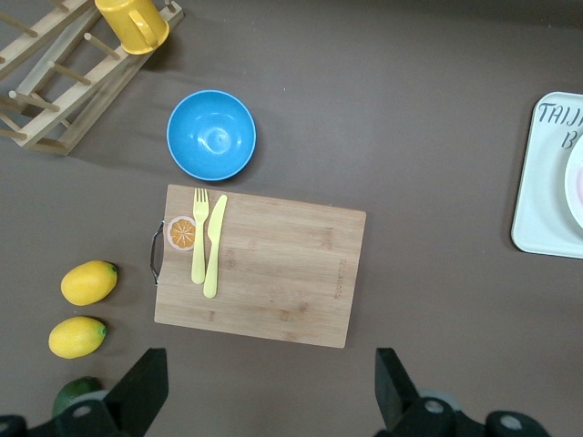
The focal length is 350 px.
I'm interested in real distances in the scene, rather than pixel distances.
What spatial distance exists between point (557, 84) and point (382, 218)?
1.190 ft

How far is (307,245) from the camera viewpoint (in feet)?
1.932

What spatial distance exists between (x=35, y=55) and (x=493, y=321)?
89.1 cm

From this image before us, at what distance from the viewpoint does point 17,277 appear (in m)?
0.604

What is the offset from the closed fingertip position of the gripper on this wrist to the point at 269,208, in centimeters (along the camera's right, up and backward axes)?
(-3.1, 8.6, -41.9)

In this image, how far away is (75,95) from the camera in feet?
1.645

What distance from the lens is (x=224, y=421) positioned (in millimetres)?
629

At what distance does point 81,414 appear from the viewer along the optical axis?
0.332 ft

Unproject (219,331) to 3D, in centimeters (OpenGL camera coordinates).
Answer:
(-12.8, -18.9, -60.7)

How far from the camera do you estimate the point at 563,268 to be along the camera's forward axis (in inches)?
23.81

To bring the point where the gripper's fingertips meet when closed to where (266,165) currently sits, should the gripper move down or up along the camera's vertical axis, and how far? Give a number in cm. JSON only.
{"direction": "up", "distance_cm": 15.7}

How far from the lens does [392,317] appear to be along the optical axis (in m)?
0.613

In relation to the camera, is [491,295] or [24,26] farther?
[491,295]

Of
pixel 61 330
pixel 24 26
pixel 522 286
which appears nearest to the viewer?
pixel 24 26

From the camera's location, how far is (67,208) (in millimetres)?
593

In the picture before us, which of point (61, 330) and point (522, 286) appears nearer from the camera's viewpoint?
point (61, 330)

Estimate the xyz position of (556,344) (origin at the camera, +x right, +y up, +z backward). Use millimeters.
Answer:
(461, -215, -616)

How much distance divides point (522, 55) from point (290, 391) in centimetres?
69.0

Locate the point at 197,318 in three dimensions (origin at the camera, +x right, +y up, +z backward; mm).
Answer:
(-166, -164, -603)

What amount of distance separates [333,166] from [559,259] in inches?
16.65

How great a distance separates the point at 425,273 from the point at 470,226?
0.362ft

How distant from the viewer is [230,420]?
0.629 meters

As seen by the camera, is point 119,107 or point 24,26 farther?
point 119,107

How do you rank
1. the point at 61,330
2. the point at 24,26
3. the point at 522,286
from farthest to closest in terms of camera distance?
1. the point at 522,286
2. the point at 61,330
3. the point at 24,26

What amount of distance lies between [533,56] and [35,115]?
2.703 ft

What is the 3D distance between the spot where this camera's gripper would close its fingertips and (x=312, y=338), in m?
0.464

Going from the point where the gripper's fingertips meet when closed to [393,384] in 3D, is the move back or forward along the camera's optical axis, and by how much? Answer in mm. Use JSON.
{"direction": "back", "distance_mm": 45}
